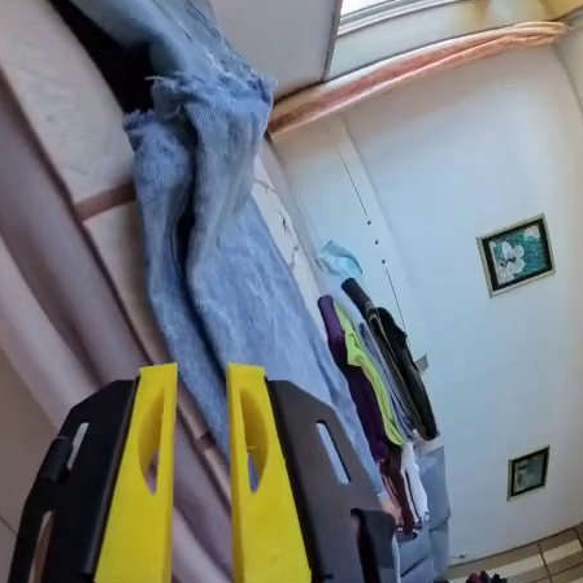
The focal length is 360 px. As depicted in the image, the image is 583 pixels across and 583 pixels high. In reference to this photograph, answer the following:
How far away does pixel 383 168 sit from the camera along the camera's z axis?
257.3cm

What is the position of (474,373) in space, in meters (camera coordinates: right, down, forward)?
(1.564, 0.598, 2.895)

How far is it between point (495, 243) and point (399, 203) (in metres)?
0.80

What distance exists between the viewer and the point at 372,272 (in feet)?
8.95

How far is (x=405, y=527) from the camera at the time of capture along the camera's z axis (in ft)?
3.33

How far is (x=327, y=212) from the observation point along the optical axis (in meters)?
2.63

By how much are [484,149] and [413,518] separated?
8.203ft

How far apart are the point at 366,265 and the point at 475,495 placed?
8.621 feet

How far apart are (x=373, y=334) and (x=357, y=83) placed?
187.5 cm

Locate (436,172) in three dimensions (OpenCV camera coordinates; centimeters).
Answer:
(106.2, -87.3, 255.9)

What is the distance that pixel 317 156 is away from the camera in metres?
2.55

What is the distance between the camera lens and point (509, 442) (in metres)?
3.03

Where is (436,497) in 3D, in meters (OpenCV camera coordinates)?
(1.443, 1.769, 2.932)

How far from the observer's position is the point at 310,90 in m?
2.19

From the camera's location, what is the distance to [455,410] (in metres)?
2.98

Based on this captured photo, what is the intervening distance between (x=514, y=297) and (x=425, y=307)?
0.77 metres

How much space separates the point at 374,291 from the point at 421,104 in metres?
1.40

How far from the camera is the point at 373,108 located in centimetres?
247.8
